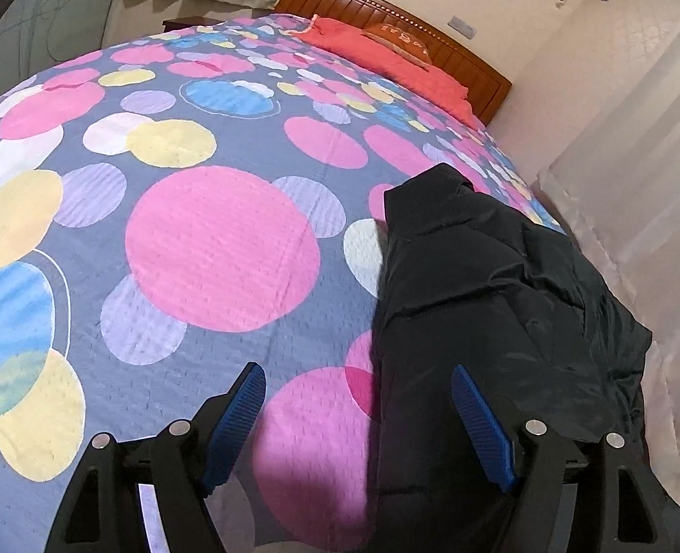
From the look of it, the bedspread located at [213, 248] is 0.21 m from the camera.
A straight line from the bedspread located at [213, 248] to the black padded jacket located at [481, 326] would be 0.18 m long.
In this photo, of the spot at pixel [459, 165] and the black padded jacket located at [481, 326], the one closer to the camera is the black padded jacket located at [481, 326].
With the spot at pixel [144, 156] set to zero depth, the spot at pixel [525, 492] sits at -0.18 m.
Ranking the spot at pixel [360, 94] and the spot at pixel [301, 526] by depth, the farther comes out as the spot at pixel [360, 94].
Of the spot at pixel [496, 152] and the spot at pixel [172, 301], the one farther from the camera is the spot at pixel [496, 152].
